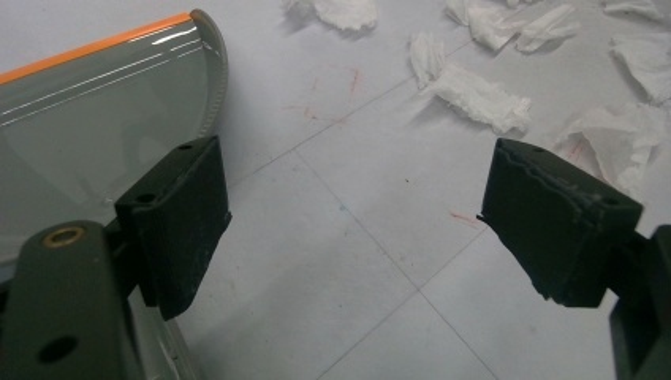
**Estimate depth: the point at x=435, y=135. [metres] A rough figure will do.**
0.19 m

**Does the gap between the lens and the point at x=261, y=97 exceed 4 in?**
Yes

